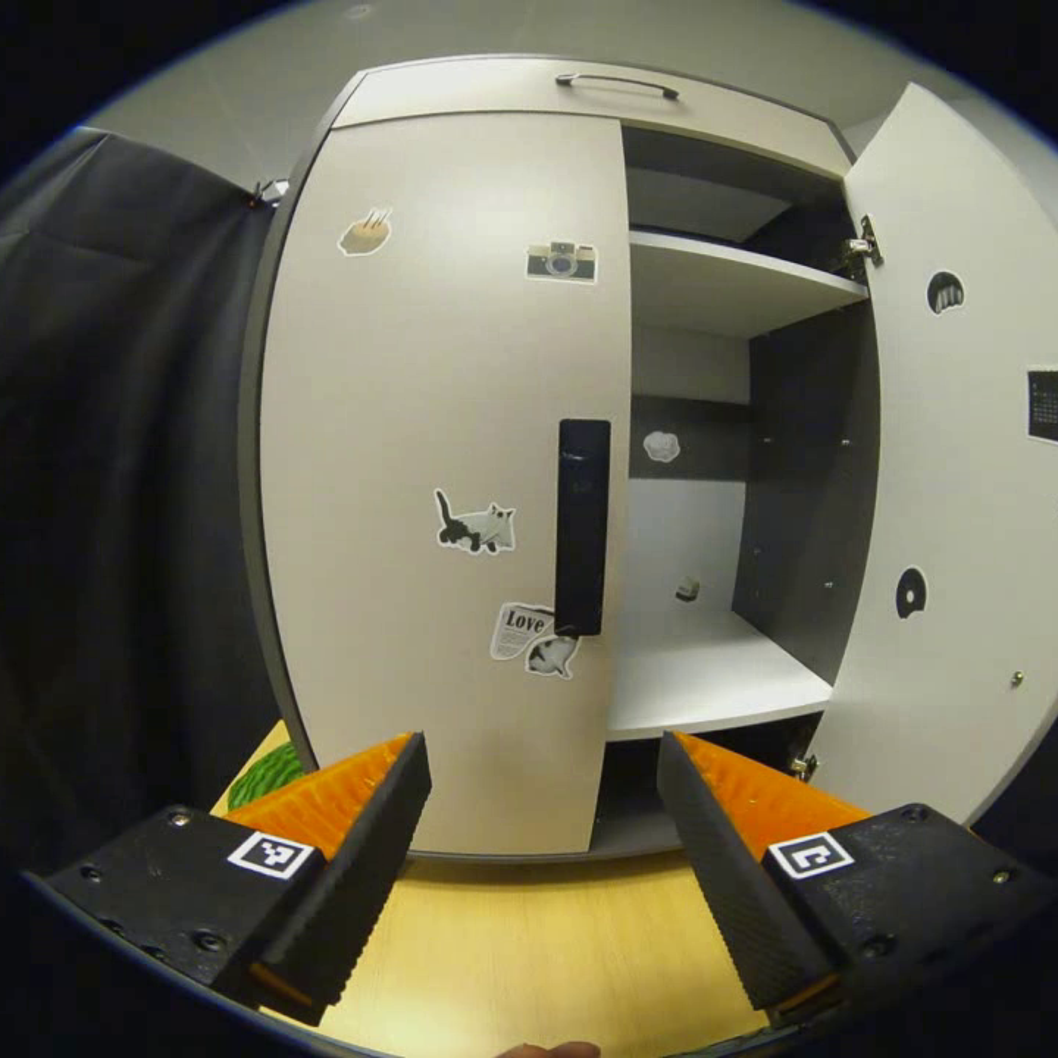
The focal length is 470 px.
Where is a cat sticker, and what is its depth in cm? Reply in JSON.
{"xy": [478, 531], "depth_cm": 30.5}
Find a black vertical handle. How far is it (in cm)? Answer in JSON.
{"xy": [582, 431], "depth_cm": 25.5}
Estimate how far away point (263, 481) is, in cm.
28.8
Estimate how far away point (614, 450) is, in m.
0.27
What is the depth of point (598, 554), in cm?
27.2
